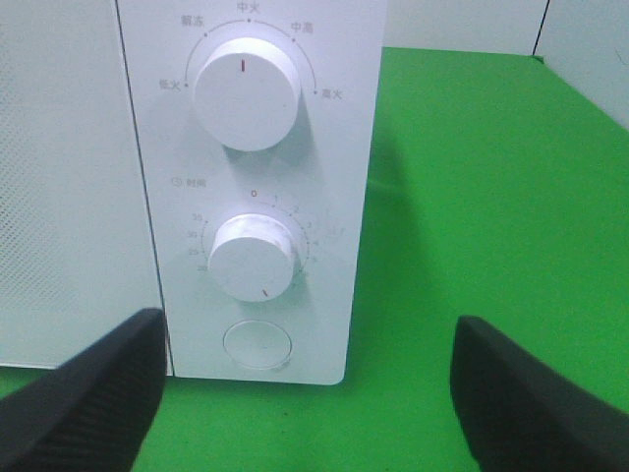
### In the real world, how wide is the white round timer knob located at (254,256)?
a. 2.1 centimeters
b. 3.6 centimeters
b.

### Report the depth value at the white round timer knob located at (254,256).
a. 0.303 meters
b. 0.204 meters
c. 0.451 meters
b.

